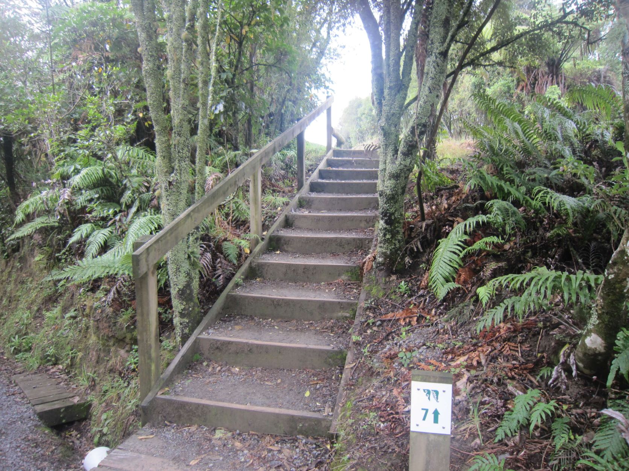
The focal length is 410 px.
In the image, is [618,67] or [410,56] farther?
[410,56]

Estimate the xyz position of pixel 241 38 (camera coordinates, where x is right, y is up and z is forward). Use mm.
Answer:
(-910, 2450, 5125)

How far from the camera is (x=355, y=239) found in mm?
4684

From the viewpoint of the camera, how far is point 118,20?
17.8 ft

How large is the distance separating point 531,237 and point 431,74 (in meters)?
1.50

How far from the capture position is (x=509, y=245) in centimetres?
300

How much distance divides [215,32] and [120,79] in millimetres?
2121

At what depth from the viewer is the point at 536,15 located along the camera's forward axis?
435cm

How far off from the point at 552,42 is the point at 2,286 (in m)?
8.30

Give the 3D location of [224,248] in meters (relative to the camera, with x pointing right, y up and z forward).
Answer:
(-0.97, -0.14, 4.44)

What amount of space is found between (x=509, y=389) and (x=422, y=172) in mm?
2085

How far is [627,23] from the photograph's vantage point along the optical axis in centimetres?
158

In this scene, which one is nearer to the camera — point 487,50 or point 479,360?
point 479,360

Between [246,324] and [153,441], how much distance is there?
4.10 feet

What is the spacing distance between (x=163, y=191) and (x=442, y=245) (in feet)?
7.55

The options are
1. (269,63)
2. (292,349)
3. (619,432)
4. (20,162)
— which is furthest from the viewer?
(20,162)

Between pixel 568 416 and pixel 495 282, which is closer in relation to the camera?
pixel 568 416

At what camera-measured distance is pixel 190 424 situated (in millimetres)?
3010

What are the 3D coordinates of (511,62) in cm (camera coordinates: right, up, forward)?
(226, 199, 473)

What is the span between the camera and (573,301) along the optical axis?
2092mm

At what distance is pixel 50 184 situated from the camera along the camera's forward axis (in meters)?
6.06

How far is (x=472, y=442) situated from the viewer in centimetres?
205

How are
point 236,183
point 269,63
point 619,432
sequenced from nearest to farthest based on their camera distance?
point 619,432, point 236,183, point 269,63
